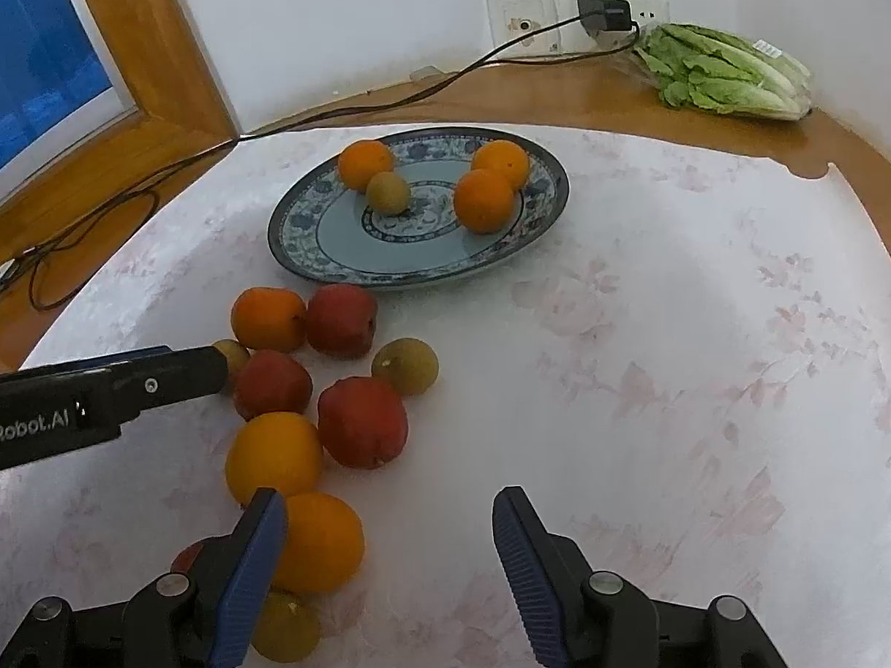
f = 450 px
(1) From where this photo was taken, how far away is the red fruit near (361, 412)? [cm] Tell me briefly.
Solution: 15.1 cm from the camera.
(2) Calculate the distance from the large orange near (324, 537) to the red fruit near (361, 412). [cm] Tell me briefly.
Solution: About 4.4 cm.
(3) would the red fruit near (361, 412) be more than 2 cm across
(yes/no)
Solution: Yes.
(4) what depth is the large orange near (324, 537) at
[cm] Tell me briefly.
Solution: Roughly 12.7 cm.
